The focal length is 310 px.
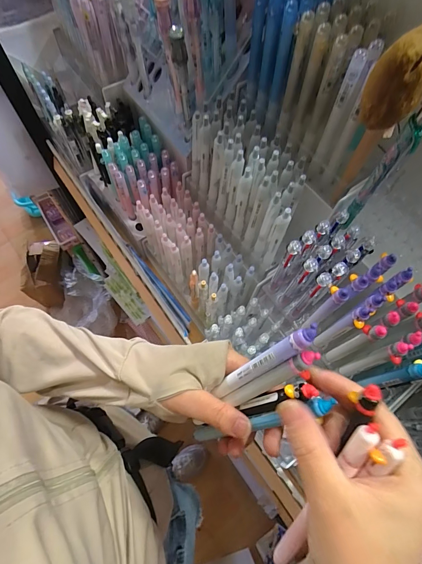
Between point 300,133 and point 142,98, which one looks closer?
point 300,133

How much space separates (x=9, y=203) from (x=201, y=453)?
1.415 m

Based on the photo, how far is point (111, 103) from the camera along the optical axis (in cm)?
42.8

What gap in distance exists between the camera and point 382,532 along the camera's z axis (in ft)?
0.485

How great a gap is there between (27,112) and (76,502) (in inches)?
22.02

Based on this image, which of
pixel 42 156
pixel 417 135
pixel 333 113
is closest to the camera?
pixel 417 135

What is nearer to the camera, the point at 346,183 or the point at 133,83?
the point at 346,183

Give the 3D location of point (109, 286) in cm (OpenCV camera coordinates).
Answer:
(-26.1, 1.1, 79.7)

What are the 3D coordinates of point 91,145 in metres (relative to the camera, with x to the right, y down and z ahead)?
(-0.155, -0.176, 0.403)

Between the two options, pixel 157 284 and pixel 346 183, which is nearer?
pixel 346 183

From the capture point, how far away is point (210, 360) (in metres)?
0.231

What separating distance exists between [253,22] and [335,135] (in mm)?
124

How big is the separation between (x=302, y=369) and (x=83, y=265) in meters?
1.263

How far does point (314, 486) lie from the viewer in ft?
0.528

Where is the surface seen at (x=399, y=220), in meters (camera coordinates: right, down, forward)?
(0.173, -0.056, 0.284)

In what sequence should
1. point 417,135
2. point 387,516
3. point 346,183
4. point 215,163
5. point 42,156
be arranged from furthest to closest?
point 42,156 > point 215,163 > point 346,183 > point 417,135 > point 387,516

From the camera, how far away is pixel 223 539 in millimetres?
1135

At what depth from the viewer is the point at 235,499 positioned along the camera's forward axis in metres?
1.169

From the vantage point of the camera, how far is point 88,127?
0.416 metres

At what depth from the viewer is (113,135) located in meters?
0.410

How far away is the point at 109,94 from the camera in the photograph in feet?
1.377

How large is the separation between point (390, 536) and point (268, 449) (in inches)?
3.17

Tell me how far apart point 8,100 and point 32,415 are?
0.492 metres
